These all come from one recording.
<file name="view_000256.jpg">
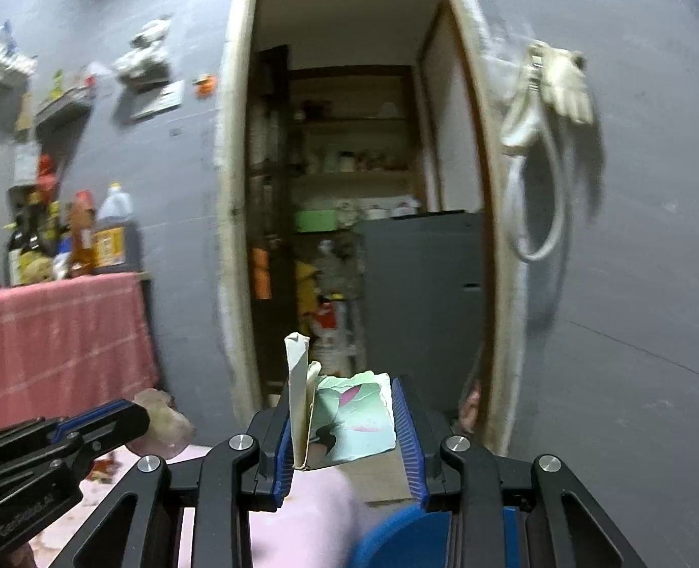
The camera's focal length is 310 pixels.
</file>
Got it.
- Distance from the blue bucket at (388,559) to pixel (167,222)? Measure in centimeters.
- 84.3 centimetres
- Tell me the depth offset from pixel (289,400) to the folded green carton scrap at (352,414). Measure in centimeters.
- 2.3 centimetres
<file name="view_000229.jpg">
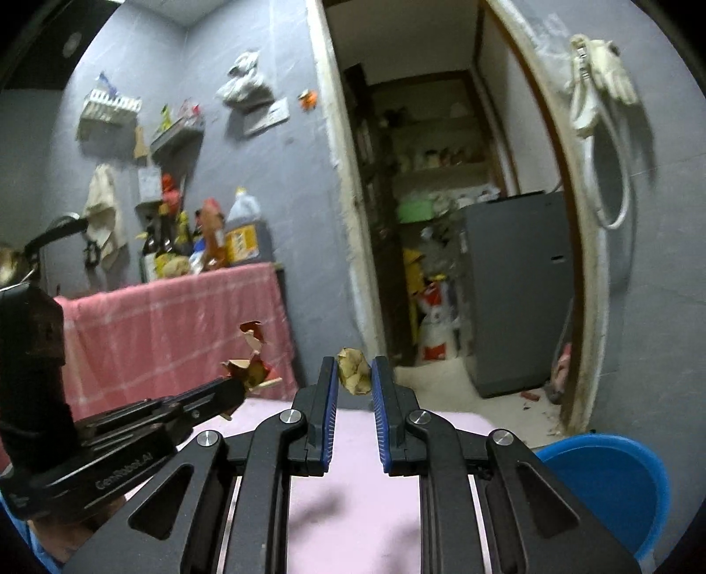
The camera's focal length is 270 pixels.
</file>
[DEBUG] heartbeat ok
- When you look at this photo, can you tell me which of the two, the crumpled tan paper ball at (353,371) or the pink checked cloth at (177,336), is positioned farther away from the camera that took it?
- the pink checked cloth
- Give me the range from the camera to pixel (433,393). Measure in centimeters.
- 124.5 centimetres
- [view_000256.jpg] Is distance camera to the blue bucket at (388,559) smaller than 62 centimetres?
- yes
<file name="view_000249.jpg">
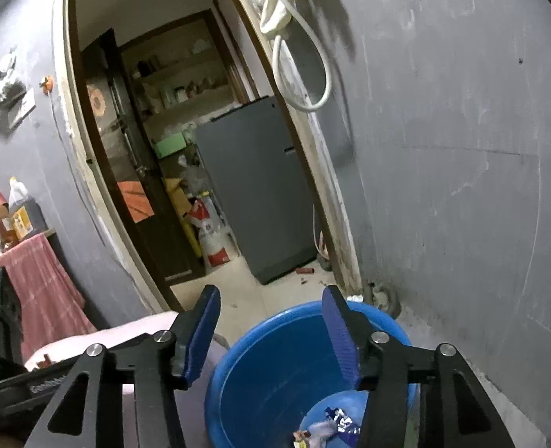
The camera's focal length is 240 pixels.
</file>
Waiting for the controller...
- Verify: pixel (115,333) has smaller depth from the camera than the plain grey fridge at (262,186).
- yes
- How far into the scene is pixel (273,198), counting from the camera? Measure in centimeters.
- 112.4 centimetres
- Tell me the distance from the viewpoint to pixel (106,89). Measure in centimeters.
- 114.1 centimetres
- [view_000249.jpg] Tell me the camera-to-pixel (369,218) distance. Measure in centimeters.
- 82.0 centimetres
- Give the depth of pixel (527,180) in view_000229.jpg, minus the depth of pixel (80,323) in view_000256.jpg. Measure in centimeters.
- 83.6 centimetres
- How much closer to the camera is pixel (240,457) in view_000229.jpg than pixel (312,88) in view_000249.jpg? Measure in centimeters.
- 59.9 centimetres
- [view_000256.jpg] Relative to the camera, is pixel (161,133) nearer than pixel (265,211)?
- yes
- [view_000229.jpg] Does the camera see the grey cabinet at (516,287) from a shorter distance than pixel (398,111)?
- yes
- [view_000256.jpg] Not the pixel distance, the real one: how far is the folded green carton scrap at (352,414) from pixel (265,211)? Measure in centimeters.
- 154.1 centimetres
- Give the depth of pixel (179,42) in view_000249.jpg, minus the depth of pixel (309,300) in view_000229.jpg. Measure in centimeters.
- 72.1 centimetres
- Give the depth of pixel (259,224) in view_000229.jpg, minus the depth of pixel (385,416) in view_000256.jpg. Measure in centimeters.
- 63.5 centimetres
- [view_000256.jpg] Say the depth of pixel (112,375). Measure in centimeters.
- 50.1 centimetres
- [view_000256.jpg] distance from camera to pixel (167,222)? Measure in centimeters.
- 69.8 centimetres
